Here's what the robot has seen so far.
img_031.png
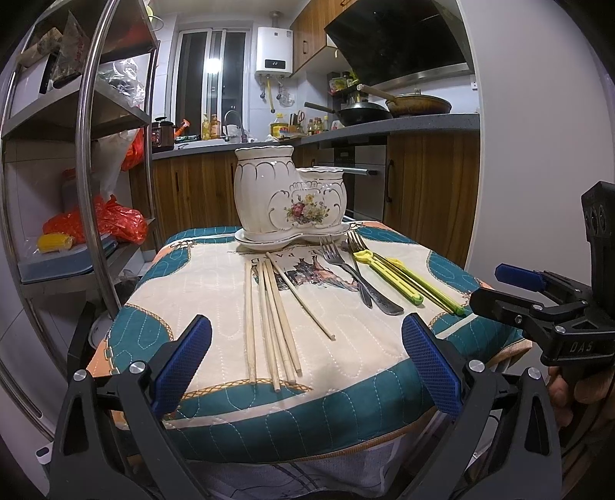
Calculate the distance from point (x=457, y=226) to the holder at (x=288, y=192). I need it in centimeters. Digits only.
48.0
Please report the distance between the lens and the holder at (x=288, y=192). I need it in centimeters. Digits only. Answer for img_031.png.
31.0
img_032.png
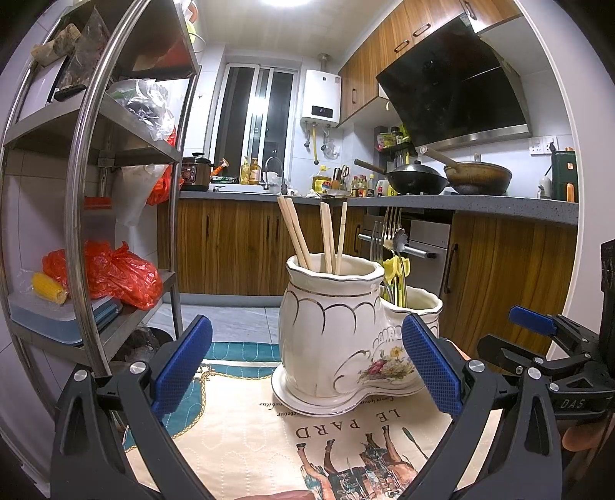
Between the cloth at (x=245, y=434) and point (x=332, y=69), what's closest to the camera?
cloth at (x=245, y=434)
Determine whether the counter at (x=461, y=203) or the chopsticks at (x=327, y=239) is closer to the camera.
chopsticks
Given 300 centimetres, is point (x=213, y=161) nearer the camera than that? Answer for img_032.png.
Yes.
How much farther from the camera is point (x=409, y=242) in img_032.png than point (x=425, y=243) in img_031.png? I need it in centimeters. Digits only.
15.1
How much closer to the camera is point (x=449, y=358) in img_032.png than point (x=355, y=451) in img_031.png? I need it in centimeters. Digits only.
5.6
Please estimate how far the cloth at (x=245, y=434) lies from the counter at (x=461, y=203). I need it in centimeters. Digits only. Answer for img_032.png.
67.7
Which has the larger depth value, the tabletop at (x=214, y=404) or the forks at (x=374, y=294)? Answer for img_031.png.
forks
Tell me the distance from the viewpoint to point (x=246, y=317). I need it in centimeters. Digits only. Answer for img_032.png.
146.1
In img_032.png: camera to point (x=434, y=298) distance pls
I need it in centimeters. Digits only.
22.8
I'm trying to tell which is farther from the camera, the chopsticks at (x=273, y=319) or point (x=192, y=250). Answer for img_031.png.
point (x=192, y=250)
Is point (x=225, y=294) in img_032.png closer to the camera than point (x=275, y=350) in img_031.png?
No.
